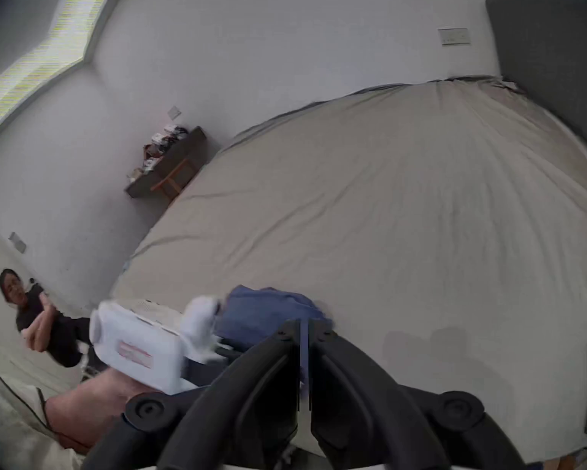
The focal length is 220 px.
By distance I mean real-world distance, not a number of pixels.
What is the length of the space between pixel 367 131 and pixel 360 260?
55.3cm

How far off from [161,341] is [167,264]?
676mm

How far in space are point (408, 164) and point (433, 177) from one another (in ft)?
0.30

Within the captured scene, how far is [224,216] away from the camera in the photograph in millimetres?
742

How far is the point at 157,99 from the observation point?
1506 millimetres

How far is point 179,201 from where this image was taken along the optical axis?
116.7 centimetres

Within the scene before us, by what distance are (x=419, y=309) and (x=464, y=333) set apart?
7.9 centimetres

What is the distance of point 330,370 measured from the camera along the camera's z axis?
6.8 centimetres

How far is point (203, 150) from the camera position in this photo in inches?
72.67

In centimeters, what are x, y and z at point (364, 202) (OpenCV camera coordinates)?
(16.2, -7.4, 47.1)

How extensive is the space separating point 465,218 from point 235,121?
1701 mm

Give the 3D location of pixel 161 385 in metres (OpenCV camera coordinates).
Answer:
(-0.126, 0.142, 0.147)

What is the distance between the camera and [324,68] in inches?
40.91

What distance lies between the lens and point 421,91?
0.78 metres

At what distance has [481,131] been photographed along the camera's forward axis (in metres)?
0.43

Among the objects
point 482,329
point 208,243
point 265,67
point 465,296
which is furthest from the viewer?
point 265,67

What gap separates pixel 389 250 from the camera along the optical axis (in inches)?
14.34

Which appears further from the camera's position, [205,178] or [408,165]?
[205,178]

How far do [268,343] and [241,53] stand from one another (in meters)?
1.62

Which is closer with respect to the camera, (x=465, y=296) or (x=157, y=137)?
(x=465, y=296)

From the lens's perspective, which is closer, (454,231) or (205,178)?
(454,231)

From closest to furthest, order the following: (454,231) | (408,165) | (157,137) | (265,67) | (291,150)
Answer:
(454,231)
(408,165)
(291,150)
(265,67)
(157,137)

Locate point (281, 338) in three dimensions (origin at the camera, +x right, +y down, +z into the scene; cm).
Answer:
(-0.6, 4.5, 8.7)
